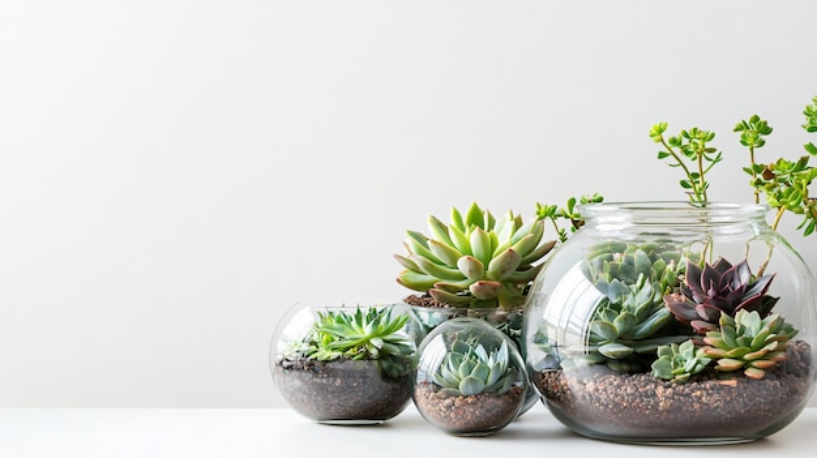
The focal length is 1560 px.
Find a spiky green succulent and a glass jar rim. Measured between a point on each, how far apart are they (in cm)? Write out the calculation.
Spiky green succulent: pixel (475, 259), depth ≈ 149.2 cm
Glass jar rim: pixel (672, 212), depth ≈ 140.2 cm
Gap across the image ≈ 17.9 cm
Depth gap = 149.2 − 140.2 = 9.0 cm
Straight-line distance = √(gap across the image² + depth gap²) = √(17.9² + 9.0²) = 20.0 cm
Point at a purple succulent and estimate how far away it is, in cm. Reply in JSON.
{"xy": [719, 294], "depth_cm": 135.0}
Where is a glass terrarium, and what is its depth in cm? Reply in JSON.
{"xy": [343, 362], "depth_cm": 145.1}
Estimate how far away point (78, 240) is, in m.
1.84
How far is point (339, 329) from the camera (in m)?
1.47
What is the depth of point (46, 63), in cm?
183.0
